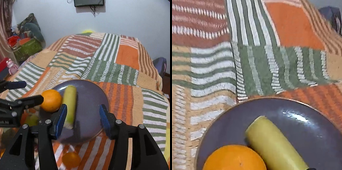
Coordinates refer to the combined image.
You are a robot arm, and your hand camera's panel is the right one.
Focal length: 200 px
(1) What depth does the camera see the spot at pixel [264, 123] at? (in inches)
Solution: 8.8 inches or so.
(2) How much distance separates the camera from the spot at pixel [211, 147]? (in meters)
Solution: Estimated at 0.209 meters.
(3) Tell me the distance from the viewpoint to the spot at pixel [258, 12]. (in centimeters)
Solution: The depth is 46.1 centimeters.
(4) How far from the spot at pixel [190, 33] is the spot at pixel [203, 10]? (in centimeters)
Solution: ~8.7 centimeters
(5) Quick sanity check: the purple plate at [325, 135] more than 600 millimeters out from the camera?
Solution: No.
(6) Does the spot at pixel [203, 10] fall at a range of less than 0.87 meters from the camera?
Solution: Yes.
